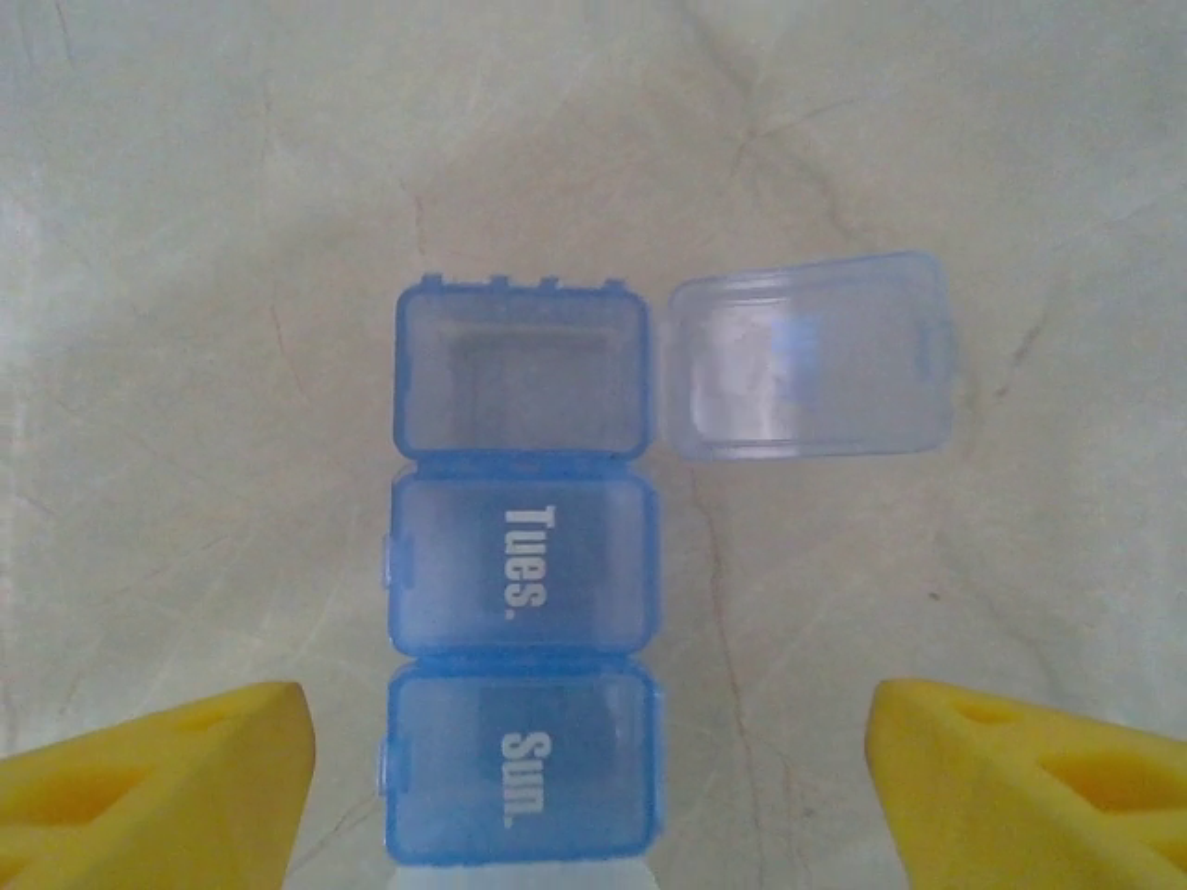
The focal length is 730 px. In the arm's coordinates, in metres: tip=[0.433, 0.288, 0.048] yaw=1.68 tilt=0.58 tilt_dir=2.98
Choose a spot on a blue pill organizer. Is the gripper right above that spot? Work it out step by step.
Blue pill organizer: at (522, 590)
Spot straight below the gripper: (581, 699)
Offset right in the image ~ -0.008 m
Offset up in the image ~ 0.016 m
Image right, in the arm's axes = (cos(yaw), sin(yaw)) = (cos(1.68), sin(1.68)) = (-0.109, 0.994)
Image up, in the arm's axes = (-sin(yaw), cos(yaw)) = (-0.994, -0.109)
Move = offset right * image right + offset up * image up = -0.008 * (-0.109, 0.994) + 0.016 * (-0.994, -0.109) = (-0.015, -0.010) m
New position = tip + move = (0.433, 0.288) + (-0.015, -0.010) = (0.418, 0.278) m
Length of the move = sqrt((-0.015)**2 + (-0.010)**2) = 0.018 m
Lined up (within 0.02 m)? 0.018 < 0.02, so yes
